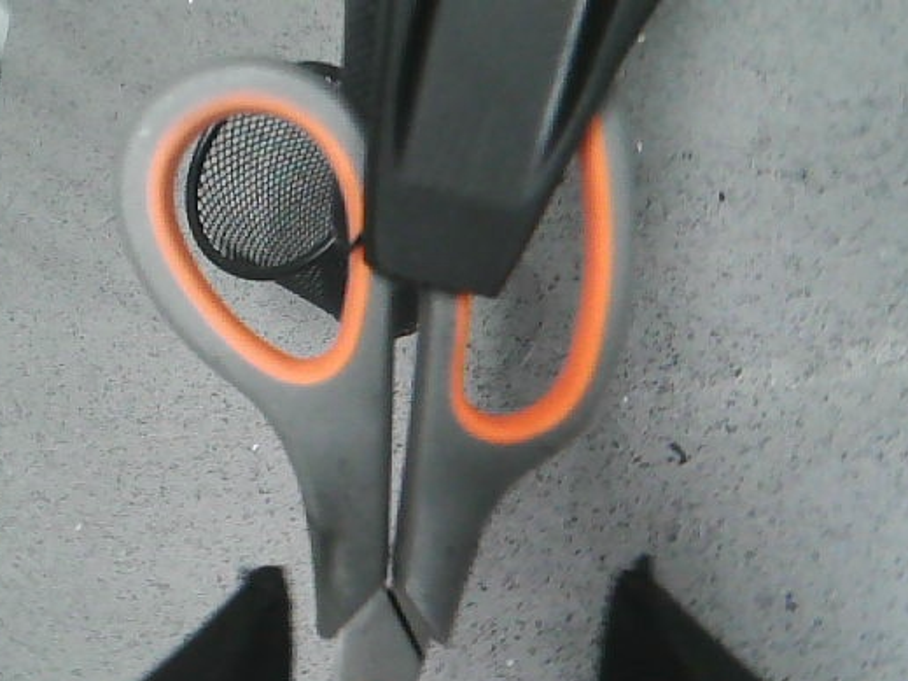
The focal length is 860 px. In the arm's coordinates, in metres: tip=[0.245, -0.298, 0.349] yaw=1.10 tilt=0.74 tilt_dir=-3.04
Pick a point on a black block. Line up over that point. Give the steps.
Black block: pixel (478, 140)
Going straight down, the gripper lands at: (702, 619)
Offset right in the image: about 0.011 m, ignoring height (the point only appears left of the landing spot because of the viewpoint)
Offset up in the image: about 0.063 m
Image right, in the arm's axes = (cos(yaw), sin(yaw)) = (cos(1.10), sin(1.10)) = (0.454, 0.891)
Image up, in the arm's axes = (-sin(yaw), cos(yaw)) = (-0.891, 0.454)
Move = offset right * image right + offset up * image up = 0.011 * (0.454, 0.891) + 0.063 * (-0.891, 0.454) = (-0.051, 0.038) m
Target = tip + move = (0.245, -0.298) + (-0.051, 0.038) = (0.194, -0.260) m
Distance to move = sqrt((-0.051)^2 + 0.038^2) = 0.064 m
Lined up to begin with (within 0.02 m)? 0.064 >= 0.02, so no
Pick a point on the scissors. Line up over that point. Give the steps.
Scissors: pixel (347, 508)
Going straight down, the gripper lands at: (702, 619)
Offset right in the image: about -0.020 m
Offset up in the image: about 0.018 m
Image right, in the arm's axes = (cos(yaw), sin(yaw)) = (cos(1.10), sin(1.10)) = (0.454, 0.891)
Image up, in the arm's axes = (-sin(yaw), cos(yaw)) = (-0.891, 0.454)
Move = offset right * image right + offset up * image up = -0.020 * (0.454, 0.891) + 0.018 * (-0.891, 0.454) = (-0.025, -0.010) m
Target = tip + move = (0.245, -0.298) + (-0.025, -0.010) = (0.220, -0.308) m
Distance to move = sqrt((-0.025)^2 + (-0.010)^2) = 0.027 m
Lined up to begin with (within 0.02 m)? 0.027 >= 0.02, so no
